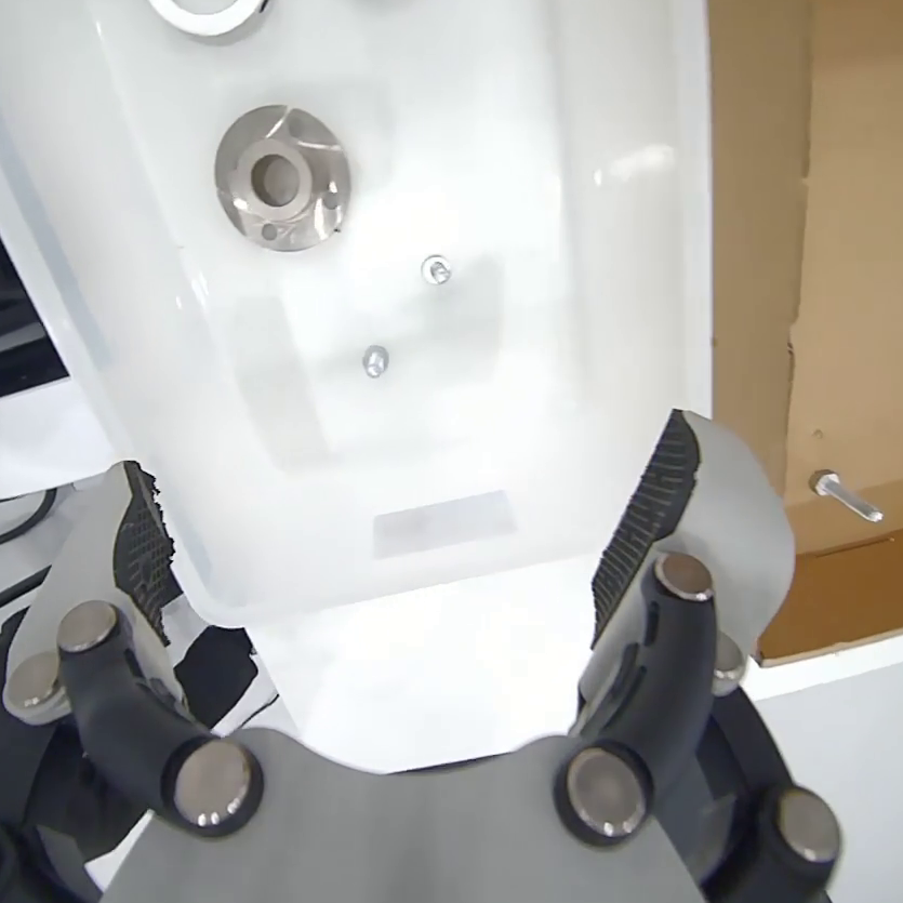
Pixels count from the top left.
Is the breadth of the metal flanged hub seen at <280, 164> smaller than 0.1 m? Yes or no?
yes
